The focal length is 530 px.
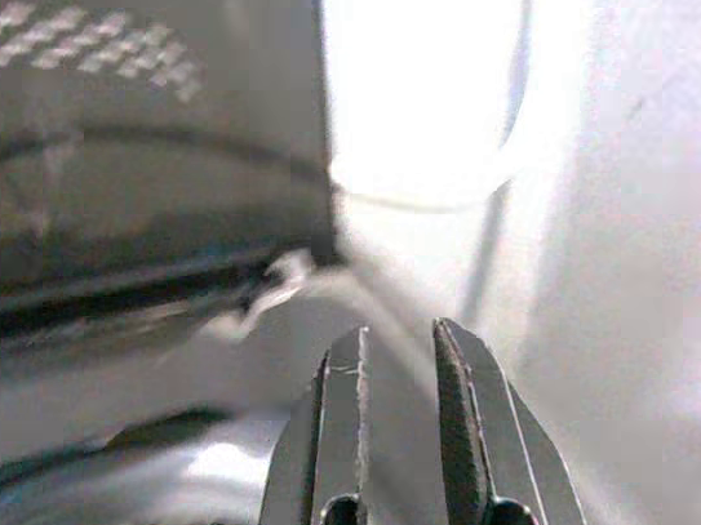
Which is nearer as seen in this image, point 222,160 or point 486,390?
point 486,390

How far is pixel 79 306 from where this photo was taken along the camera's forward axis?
31.9 cm

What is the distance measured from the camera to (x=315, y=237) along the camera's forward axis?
35.6 cm

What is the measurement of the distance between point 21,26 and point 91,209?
98 mm

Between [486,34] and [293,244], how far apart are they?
1.072ft

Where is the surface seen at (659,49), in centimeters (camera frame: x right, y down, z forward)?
(28.3, -19.5, 49.3)

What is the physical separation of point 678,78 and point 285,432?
1.774ft

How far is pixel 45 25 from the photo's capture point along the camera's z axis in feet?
0.834

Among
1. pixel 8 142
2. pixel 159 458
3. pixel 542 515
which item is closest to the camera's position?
pixel 542 515

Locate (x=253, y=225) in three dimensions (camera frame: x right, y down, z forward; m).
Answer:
(-0.063, -0.024, 0.340)

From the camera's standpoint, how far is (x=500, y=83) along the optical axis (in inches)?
22.03

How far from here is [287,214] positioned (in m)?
0.345

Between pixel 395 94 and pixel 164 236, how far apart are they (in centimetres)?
29.2

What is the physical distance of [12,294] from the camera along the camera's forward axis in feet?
0.998

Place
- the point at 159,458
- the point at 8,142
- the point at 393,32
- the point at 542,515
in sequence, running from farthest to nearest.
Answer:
1. the point at 393,32
2. the point at 159,458
3. the point at 8,142
4. the point at 542,515

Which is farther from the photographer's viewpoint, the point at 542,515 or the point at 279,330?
the point at 279,330

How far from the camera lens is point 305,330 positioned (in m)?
0.336

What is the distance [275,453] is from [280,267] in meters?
0.271

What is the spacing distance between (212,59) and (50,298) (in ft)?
0.564

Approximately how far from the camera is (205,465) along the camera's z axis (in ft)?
1.327

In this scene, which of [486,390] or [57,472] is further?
[57,472]

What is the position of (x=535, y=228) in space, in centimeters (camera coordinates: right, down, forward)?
(23.2, -4.2, 67.2)

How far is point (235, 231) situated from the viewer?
1.108 feet
